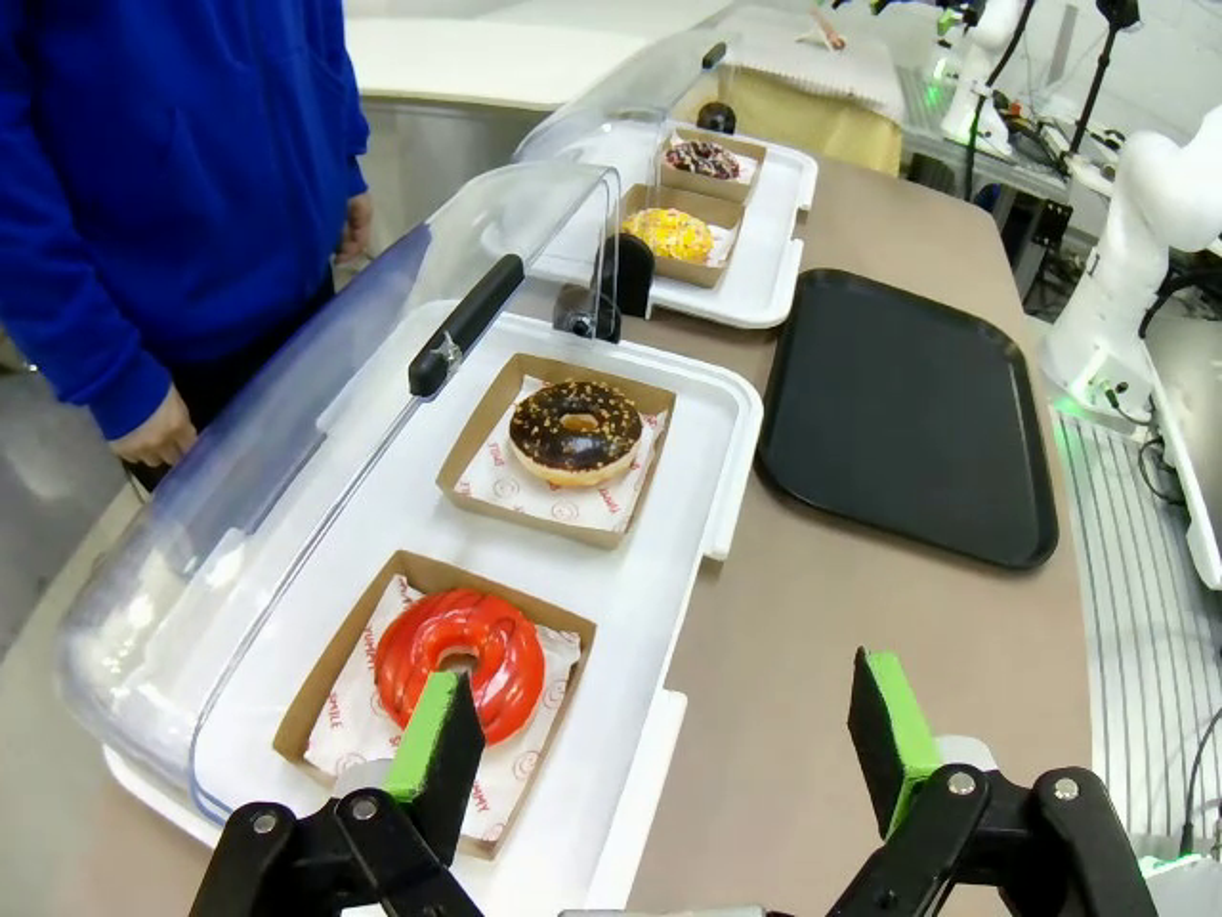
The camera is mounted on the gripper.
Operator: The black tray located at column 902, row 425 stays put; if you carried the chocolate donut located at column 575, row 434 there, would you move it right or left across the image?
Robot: right
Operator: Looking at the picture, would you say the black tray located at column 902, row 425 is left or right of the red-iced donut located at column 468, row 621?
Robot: right
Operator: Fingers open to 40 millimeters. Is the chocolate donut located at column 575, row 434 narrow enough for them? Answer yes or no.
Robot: no
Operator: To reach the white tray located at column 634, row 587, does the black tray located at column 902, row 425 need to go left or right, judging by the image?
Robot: left
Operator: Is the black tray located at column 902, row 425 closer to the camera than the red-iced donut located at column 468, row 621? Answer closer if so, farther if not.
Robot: farther
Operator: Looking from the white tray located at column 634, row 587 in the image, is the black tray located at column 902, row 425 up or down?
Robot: up
